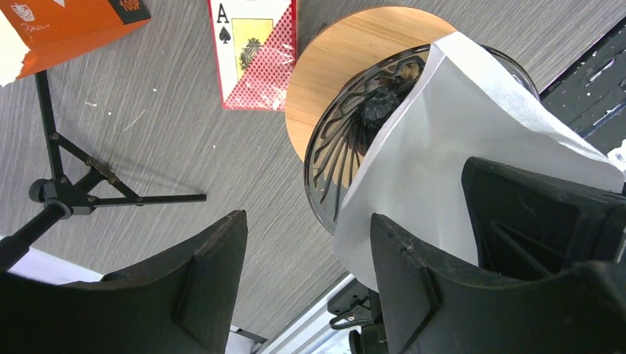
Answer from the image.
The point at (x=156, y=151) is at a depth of 32.7 cm.
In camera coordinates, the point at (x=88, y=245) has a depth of 40.8 cm.
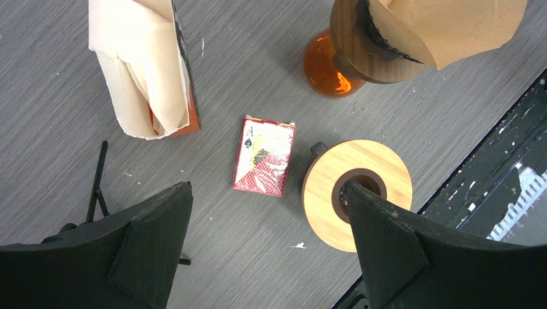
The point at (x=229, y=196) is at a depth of 37.0 cm.
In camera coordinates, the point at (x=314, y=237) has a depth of 38.8 cm.
